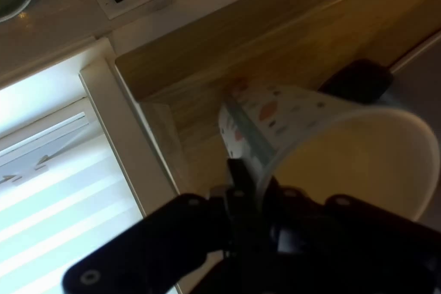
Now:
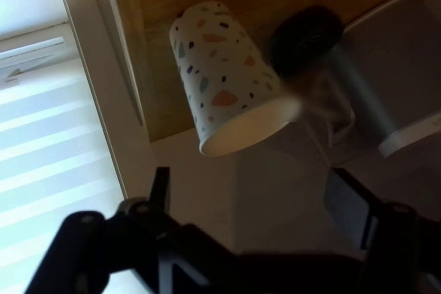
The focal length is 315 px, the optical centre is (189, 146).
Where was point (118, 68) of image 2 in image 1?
[144, 138]
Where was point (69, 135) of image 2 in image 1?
[105, 215]
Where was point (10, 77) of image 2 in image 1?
[39, 165]
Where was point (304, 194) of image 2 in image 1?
hidden
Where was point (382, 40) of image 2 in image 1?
[438, 77]
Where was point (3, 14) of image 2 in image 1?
[25, 102]
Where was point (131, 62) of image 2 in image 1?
[167, 162]
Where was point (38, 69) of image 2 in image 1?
[65, 150]
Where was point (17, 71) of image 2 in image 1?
[45, 157]
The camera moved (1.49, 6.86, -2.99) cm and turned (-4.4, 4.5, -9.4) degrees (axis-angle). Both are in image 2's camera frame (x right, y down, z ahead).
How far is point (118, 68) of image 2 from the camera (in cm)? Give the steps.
Same point in image 1: (144, 138)
Lens distortion: small
Without the rotation = (144, 138) rotated by (4.4, -4.5, 9.4) degrees = (122, 104)
Parallax in y = 104 − 68 = 36 px
Pixels from centre = 104 − 146 = -42 px
Depth = (focal length × move down − pixels from centre × move ahead) / parallax = (315 × 6.86 − (-42) × (-2.99)) / 36 = (2160.9 − 125.58) / 36 = 2035.32 / 36 = 56.5 cm
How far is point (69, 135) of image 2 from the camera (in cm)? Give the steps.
Same point in image 1: (105, 215)
Lens distortion: small
Without the rotation = (105, 215) rotated by (4.4, -4.5, 9.4) degrees = (71, 175)
Parallax in y = 175 − 135 = 40 px
Pixels from centre = 175 − 146 = 29 px
Depth = (focal length × move down − pixels from centre × move ahead) / parallax = (315 × 6.86 − 29 × (-2.99)) / 40 = (2160.9 − (-86.71)) / 40 = 2247.61 / 40 = 56.2 cm
